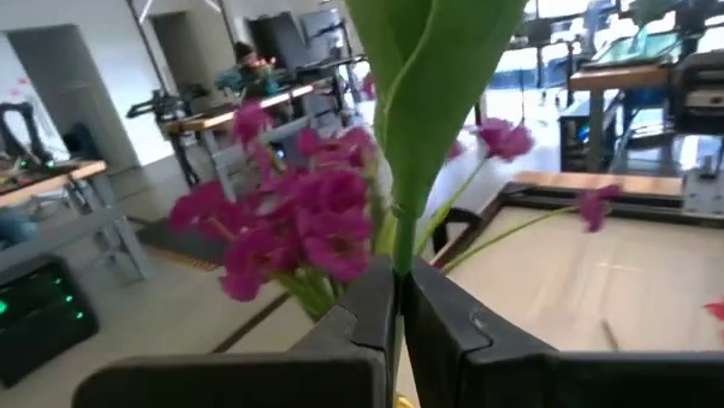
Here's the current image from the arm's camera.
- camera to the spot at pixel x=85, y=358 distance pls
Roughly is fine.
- 1.9 metres
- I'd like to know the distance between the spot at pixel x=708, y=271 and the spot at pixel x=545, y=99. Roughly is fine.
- 3.6 metres
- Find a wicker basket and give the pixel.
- wicker basket not visible
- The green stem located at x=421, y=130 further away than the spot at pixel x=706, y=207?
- nope
